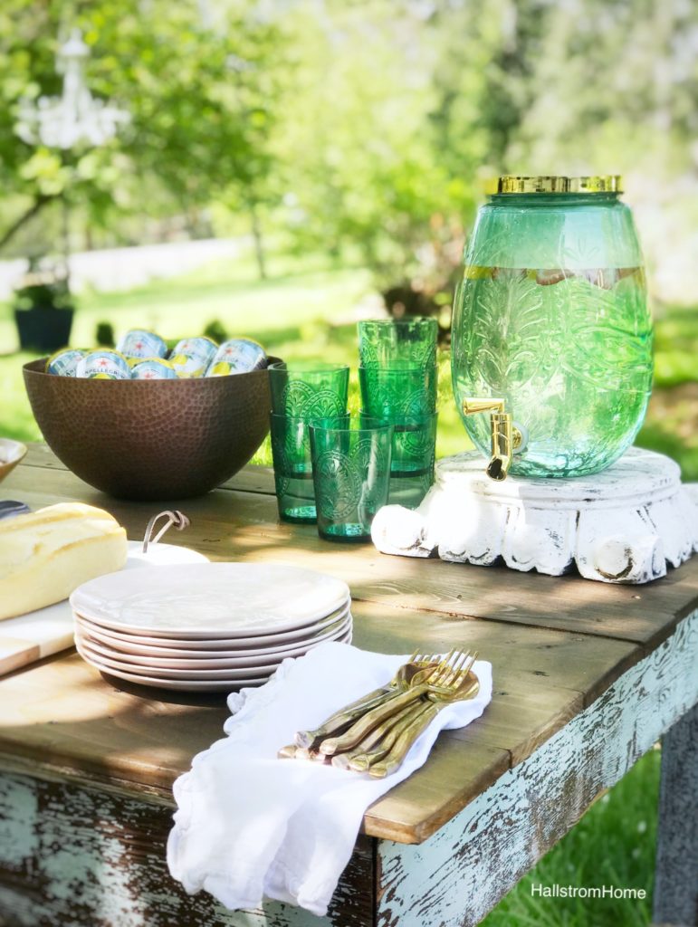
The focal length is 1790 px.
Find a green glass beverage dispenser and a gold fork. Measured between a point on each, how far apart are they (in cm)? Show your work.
Green glass beverage dispenser: pixel (551, 329), depth ≈ 184.4 cm
Gold fork: pixel (395, 704), depth ≈ 142.0 cm
Offset across the image ≈ 37.1 cm
Depth offset = 184.4 − 142.0 = 42.4 cm
Total distance = √(offset across the image² + depth offset²) = √(37.1² + 42.4²) = 56.3 cm
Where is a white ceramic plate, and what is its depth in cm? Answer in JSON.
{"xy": [205, 656], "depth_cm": 147.8}
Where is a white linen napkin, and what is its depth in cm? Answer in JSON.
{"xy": [289, 797], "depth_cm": 129.9}
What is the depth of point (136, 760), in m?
1.373
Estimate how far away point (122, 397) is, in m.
2.049
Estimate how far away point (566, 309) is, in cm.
183.9
